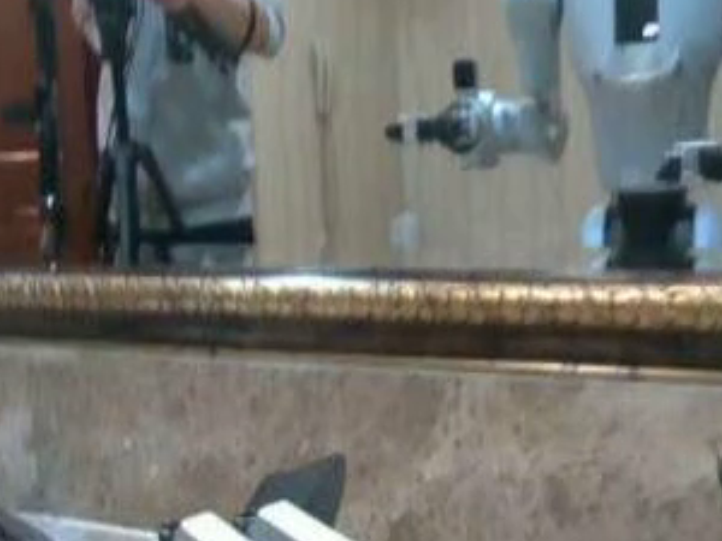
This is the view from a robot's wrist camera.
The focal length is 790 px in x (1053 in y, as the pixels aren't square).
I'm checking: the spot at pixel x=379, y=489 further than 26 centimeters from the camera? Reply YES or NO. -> YES
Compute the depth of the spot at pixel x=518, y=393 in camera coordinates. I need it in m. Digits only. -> 0.556
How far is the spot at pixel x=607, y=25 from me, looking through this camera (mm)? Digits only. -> 1214
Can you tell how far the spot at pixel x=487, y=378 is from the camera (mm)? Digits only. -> 566
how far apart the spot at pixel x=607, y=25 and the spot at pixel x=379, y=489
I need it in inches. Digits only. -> 32.5
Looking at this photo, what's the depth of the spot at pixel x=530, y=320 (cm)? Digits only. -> 53.4
